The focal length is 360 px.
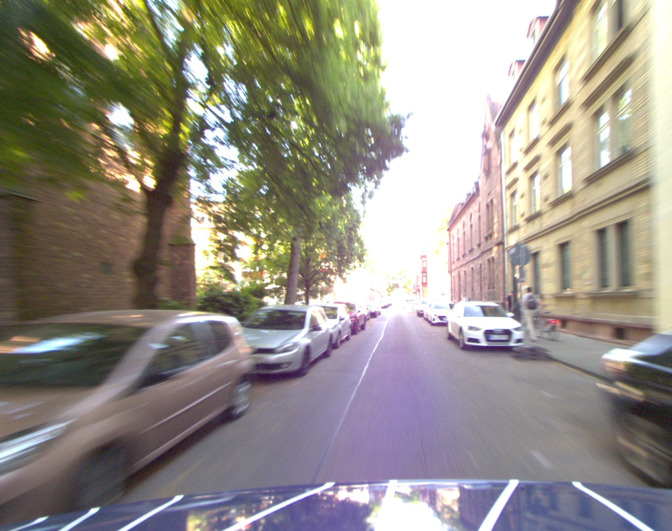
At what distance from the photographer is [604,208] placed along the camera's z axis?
9.49m

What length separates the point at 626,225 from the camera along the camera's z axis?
870 centimetres

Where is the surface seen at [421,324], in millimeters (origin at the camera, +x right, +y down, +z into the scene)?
(5601, 3801, 22026)

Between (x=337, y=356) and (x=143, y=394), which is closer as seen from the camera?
(x=143, y=394)

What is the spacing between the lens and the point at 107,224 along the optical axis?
18.8 meters

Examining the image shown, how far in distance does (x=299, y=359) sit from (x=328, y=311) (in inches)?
220

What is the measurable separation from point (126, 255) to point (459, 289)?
92.5 ft

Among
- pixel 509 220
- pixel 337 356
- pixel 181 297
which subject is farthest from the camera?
pixel 181 297

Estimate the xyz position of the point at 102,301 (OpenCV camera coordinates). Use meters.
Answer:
(-10.22, 1.75, 18.01)

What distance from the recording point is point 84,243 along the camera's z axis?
687 inches

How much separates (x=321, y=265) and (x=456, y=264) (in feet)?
48.7

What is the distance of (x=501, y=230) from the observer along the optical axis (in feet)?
64.8

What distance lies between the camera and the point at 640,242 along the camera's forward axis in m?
7.88

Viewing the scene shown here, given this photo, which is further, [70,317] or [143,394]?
[70,317]

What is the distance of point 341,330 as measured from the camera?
12.3 metres

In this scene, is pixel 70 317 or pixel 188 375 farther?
pixel 70 317

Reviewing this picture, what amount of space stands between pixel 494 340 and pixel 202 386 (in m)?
7.81

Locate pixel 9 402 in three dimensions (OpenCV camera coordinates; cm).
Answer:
(-239, 105, 304)

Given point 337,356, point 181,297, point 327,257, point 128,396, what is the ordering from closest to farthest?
point 128,396 < point 337,356 < point 181,297 < point 327,257

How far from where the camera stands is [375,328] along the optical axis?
2034 cm

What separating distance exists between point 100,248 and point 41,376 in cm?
1694

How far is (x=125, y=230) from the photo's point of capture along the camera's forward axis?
19880 mm

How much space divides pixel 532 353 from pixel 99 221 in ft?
61.7
